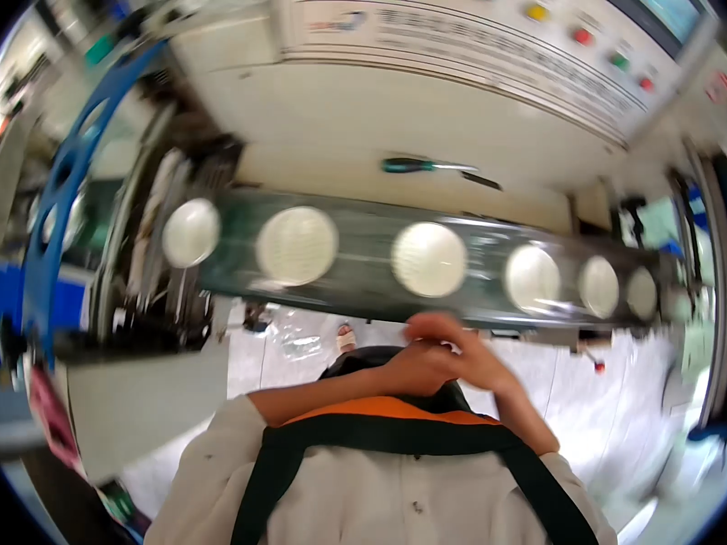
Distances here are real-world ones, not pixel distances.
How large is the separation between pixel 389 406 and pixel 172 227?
0.451 metres

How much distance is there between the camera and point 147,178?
0.385 metres

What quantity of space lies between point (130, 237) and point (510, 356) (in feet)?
5.004

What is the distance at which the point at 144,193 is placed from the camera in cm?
38.6

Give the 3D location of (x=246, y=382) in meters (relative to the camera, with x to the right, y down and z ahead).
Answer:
(-0.593, 0.563, 1.259)

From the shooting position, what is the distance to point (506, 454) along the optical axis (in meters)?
0.195

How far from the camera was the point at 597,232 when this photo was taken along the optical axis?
1.948 ft

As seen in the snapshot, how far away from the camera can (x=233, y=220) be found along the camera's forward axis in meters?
0.681

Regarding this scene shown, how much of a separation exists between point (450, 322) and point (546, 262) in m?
0.254

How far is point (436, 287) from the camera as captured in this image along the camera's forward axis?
0.405 metres

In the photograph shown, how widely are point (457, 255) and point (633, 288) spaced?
0.458 m

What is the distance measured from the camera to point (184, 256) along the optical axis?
41.5 cm

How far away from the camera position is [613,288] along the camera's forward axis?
389 millimetres

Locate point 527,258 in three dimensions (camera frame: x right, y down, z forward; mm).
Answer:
(280, -21, 419)

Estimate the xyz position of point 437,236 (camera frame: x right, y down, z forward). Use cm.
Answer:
(11.2, -5.3, 41.0)

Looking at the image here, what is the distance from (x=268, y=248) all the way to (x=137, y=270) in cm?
27.4

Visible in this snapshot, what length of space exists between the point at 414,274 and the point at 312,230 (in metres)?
0.164

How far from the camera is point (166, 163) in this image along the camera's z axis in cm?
40.8
